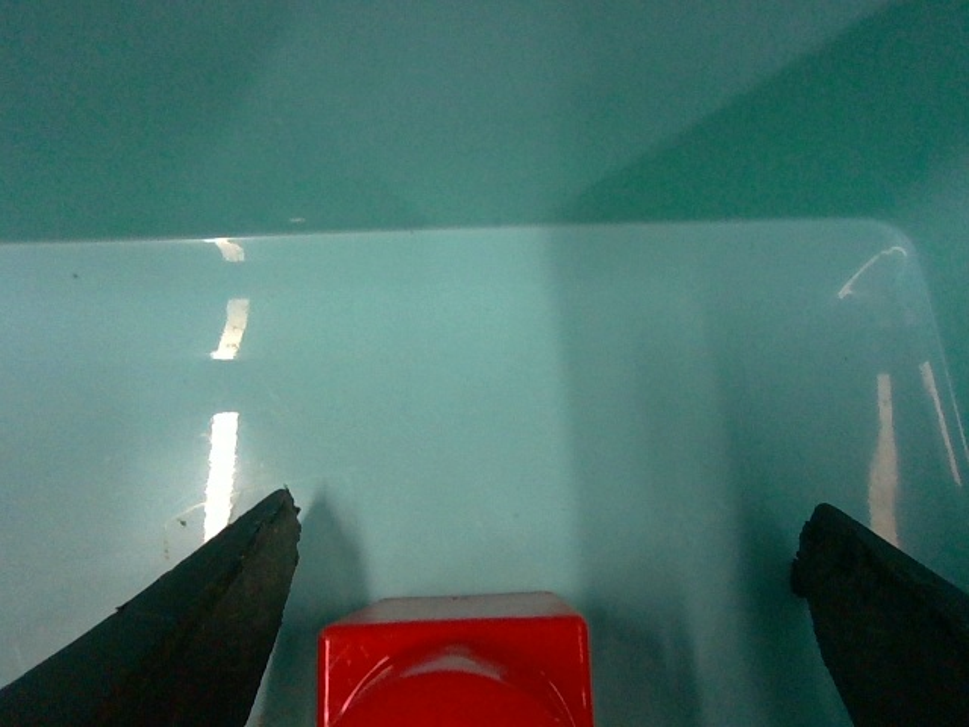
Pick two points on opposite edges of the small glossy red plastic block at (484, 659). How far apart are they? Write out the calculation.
Real size ≈ 3.4 cm
Edge pixels: (318, 659), (588, 659)
Apparent size = 588 − 318 = 270 px
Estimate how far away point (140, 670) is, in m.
0.063
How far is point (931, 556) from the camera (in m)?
0.106
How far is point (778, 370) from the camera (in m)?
0.115
